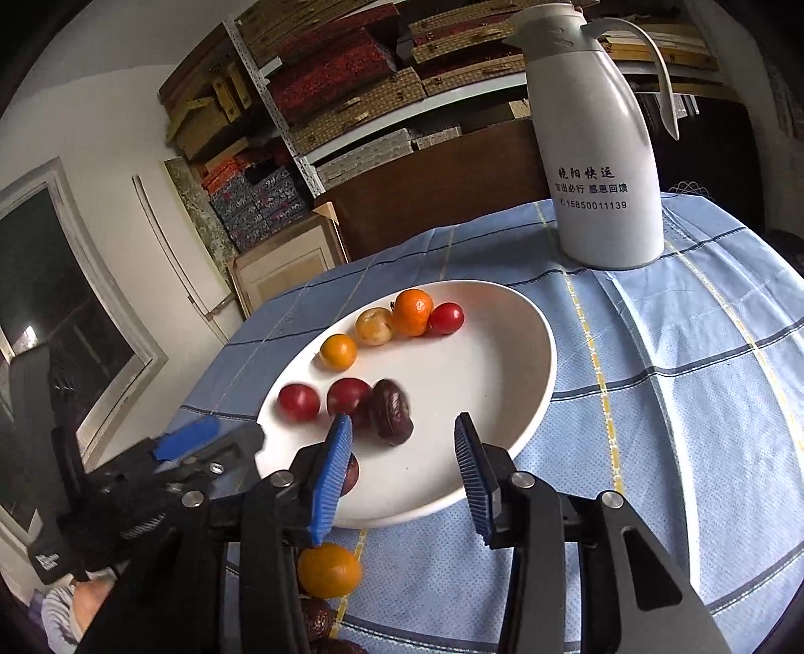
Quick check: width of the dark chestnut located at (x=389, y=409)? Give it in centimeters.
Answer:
2.6 centimeters.
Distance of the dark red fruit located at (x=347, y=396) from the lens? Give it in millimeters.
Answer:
222 millimeters.
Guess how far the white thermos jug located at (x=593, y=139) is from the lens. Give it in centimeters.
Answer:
20.1 centimeters.
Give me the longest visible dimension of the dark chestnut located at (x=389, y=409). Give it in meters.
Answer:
0.045 meters.
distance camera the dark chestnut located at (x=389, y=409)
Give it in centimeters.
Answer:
19.3 centimeters.
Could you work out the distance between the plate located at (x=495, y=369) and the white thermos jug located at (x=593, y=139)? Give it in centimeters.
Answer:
23.6 centimeters.
